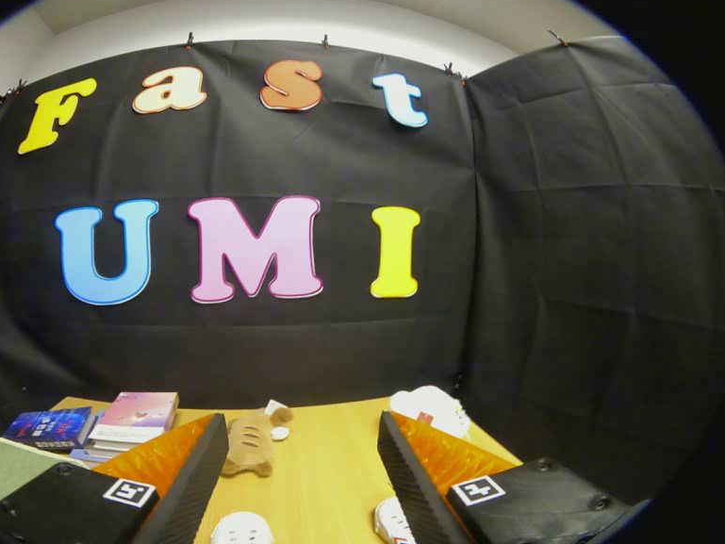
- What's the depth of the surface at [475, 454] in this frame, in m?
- 0.092 meters
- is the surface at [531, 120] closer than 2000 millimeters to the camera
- yep
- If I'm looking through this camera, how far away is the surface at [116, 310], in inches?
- 25.3 inches
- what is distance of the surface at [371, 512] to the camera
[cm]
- 35.4 centimeters
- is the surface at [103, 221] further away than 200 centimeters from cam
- nope
